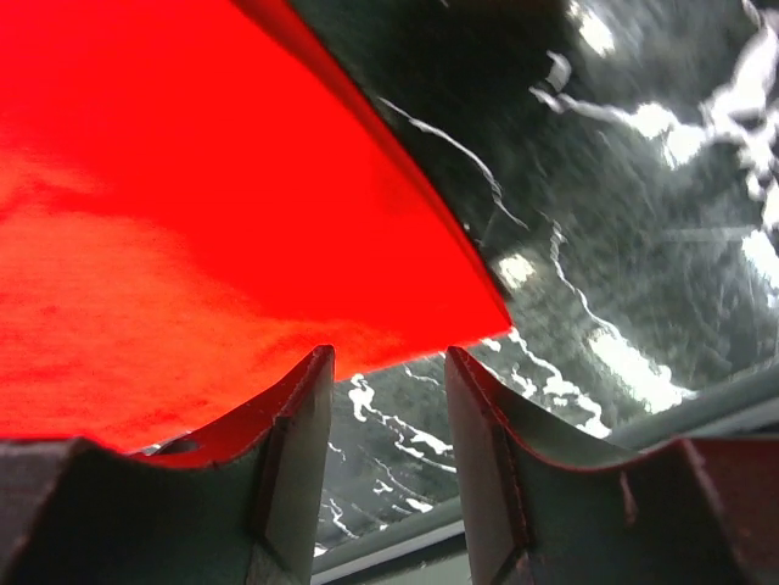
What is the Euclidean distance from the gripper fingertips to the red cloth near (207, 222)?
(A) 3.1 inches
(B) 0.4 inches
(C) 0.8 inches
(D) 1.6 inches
(A)
